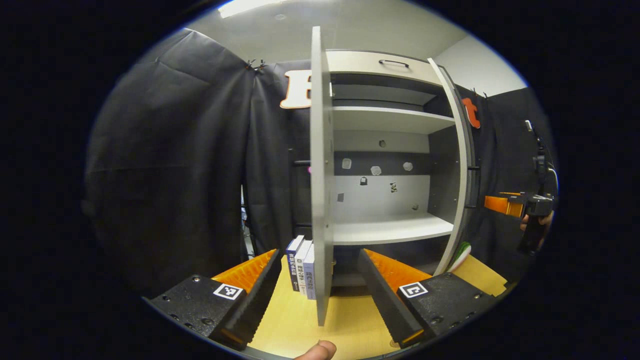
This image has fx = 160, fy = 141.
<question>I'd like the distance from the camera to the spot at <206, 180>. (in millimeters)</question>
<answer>480 mm.</answer>
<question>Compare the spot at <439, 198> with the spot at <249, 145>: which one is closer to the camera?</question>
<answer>The spot at <439, 198>.</answer>
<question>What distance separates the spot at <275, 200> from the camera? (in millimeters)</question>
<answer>816 mm.</answer>
